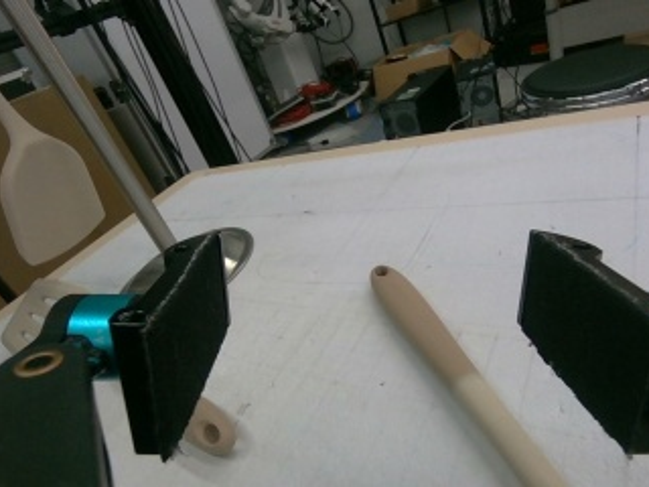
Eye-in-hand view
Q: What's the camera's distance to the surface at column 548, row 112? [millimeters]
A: 1048 mm
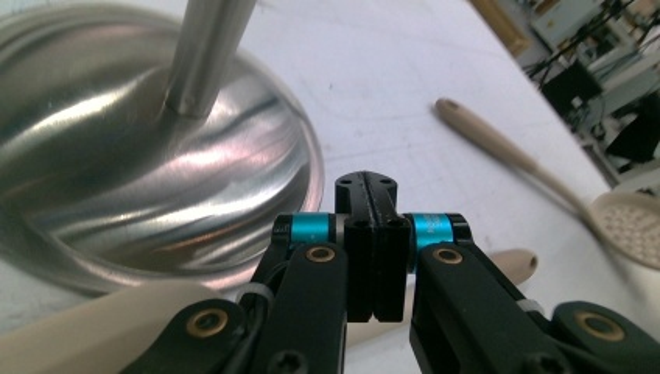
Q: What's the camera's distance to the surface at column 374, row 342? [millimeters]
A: 153 mm
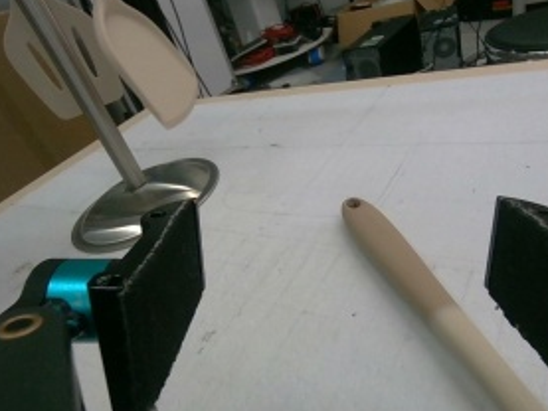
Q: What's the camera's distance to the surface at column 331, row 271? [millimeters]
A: 252 mm
